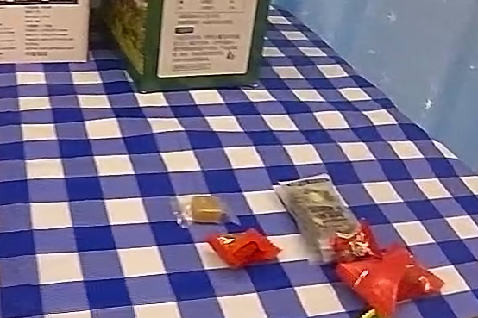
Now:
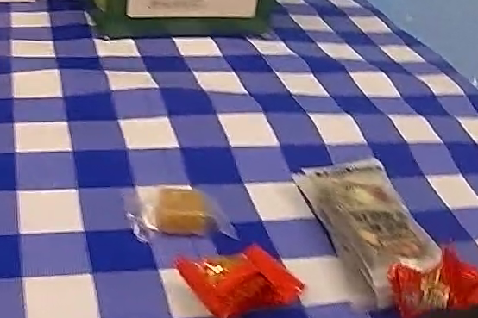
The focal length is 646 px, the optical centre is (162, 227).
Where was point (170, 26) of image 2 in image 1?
[187, 82]
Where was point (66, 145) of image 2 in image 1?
[129, 170]
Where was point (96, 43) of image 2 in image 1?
[136, 96]
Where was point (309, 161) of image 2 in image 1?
[283, 176]
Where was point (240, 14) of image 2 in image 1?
[236, 71]
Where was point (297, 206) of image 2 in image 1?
[276, 205]
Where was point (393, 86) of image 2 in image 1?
[344, 121]
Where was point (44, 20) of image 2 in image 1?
[96, 77]
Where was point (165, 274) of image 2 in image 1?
[199, 245]
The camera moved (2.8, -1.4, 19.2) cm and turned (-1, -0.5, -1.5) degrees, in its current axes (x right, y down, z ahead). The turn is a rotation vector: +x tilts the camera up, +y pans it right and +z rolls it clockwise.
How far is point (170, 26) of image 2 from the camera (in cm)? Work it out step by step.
Match in image 1: (187, 82)
Lens distortion: too large to triangulate
Depth: about 43.1 cm
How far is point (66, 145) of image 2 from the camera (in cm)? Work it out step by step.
Match in image 1: (129, 170)
Lens distortion: small
Without the rotation = (129, 170) rotated by (1, 0.5, 1.5) degrees = (136, 158)
Shift in x = 136 - 66 = 70 px
Pixels from centre = 136 - 162 = -26 px
Depth = (focal length * move right - pixels from centre * move ahead) / shift = (646 * 2.8 - (-26) * 19.2) / 70 = (1808.8 - (-499.2)) / 70 = 2308 / 70 = 33.0 cm
